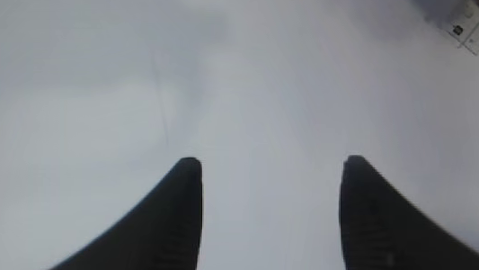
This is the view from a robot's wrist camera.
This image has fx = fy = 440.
Gripper-frame vertical error to the ruler located at <470, 22>?
up 0.002m
sideways offset the ruler located at <470, 22> vs gripper
right 0.124m
From the fingertips, how far forward (along the gripper axis) is the ruler located at <470, 22>?
~0.165m
